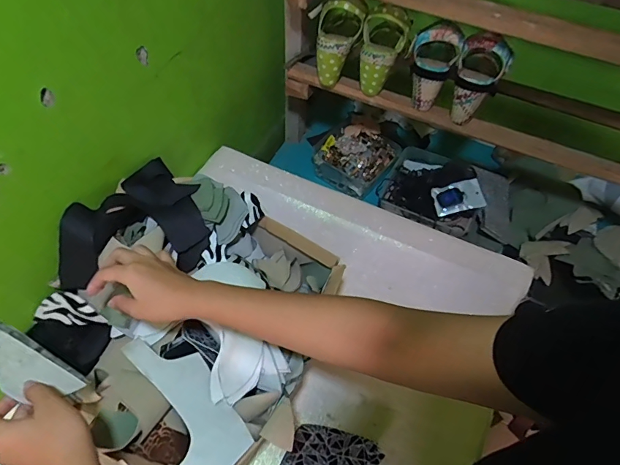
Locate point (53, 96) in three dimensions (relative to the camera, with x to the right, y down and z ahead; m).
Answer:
(-0.283, -0.150, 0.471)

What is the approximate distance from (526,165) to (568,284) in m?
0.318

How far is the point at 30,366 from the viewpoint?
1.410 feet

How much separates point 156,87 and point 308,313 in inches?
16.23

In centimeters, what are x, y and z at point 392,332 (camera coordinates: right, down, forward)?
(7.6, 9.2, 39.3)

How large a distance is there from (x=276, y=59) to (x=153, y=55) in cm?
40.0

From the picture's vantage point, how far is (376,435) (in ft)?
1.854

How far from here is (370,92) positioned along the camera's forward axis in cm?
80.2

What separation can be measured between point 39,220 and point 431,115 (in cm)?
64.3

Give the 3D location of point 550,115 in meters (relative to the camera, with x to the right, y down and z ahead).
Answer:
(0.505, -0.244, 0.895)

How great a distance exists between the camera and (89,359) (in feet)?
1.888

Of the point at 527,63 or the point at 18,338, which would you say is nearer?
the point at 18,338

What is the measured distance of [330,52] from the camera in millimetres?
746

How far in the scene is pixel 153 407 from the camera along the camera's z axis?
18.39 inches

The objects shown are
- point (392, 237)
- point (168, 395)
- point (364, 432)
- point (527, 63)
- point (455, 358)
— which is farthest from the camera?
point (527, 63)

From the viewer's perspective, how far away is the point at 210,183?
63.9 cm

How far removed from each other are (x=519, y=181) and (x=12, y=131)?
3.071ft

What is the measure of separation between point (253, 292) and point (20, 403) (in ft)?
0.798

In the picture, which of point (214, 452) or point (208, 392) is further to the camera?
point (208, 392)

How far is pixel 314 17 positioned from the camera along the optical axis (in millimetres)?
809

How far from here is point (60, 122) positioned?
495 mm

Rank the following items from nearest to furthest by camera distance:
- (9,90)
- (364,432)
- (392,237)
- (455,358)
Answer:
(455,358) → (9,90) → (364,432) → (392,237)

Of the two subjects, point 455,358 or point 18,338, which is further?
point 18,338
